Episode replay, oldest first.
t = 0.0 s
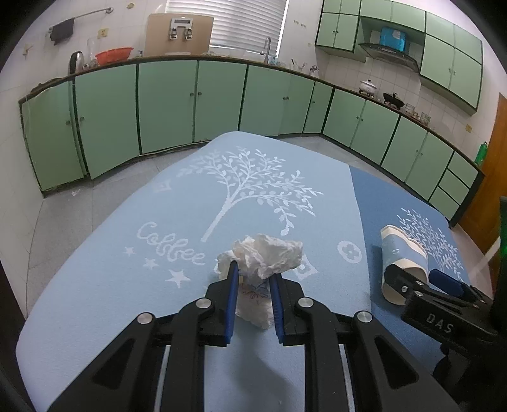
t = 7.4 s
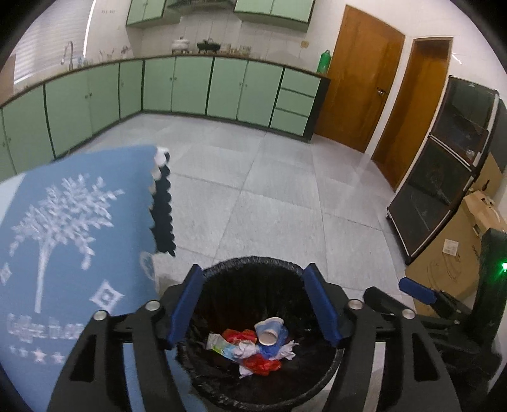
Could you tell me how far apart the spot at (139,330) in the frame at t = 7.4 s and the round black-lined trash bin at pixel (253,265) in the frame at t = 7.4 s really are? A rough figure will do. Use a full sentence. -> Between the spot at (139,330) in the frame at t = 7.4 s and the round black-lined trash bin at pixel (253,265) in the frame at t = 7.4 s, the distance is 372 millimetres.
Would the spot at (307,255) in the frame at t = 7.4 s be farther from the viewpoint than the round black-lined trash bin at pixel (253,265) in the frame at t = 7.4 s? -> yes
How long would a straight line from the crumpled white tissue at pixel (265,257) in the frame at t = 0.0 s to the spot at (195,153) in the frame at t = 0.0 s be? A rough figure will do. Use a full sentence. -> The crumpled white tissue at pixel (265,257) in the frame at t = 0.0 s and the spot at (195,153) in the frame at t = 0.0 s are 250 millimetres apart.
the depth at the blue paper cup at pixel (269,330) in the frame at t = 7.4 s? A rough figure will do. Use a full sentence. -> The estimated depth of the blue paper cup at pixel (269,330) in the frame at t = 7.4 s from the camera is 433 millimetres.
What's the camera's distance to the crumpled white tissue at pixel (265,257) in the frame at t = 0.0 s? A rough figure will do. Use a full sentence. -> The distance from the camera to the crumpled white tissue at pixel (265,257) in the frame at t = 0.0 s is 120 millimetres.
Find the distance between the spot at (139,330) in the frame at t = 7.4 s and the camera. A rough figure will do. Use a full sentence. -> The distance between the lens and the spot at (139,330) in the frame at t = 7.4 s is 57 millimetres.
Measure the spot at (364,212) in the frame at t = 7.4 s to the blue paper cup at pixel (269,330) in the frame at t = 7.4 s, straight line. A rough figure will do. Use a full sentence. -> Measured in 3D, the distance from the spot at (364,212) in the frame at t = 7.4 s to the blue paper cup at pixel (269,330) in the frame at t = 7.4 s is 1116 millimetres.
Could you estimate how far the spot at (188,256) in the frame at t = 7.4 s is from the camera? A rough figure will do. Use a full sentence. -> The camera is separated from the spot at (188,256) in the frame at t = 7.4 s by 735 millimetres.
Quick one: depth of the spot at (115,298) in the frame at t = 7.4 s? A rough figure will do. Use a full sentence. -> The distance from the camera to the spot at (115,298) in the frame at t = 7.4 s is 120 millimetres.
